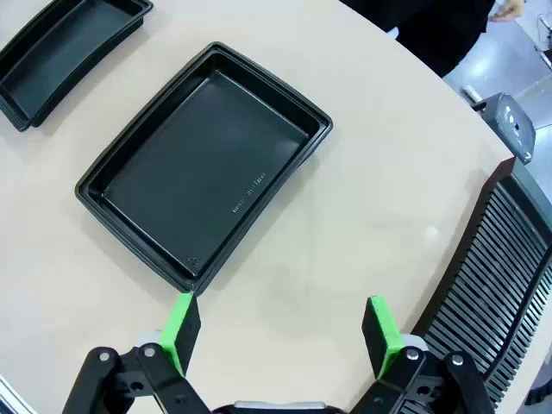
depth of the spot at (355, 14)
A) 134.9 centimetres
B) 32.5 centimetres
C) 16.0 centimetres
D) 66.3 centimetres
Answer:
B) 32.5 centimetres
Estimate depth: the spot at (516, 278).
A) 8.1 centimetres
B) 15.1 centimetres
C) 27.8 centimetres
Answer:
C) 27.8 centimetres
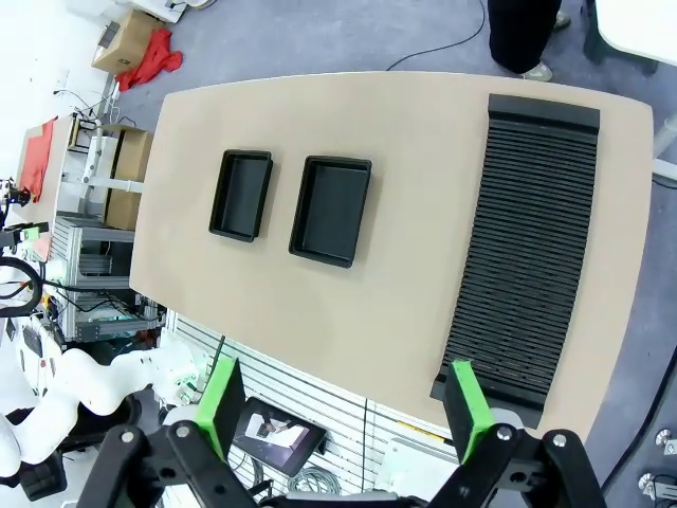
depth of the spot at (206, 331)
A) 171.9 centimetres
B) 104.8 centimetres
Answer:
B) 104.8 centimetres
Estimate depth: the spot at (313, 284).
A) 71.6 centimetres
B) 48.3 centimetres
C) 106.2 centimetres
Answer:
A) 71.6 centimetres
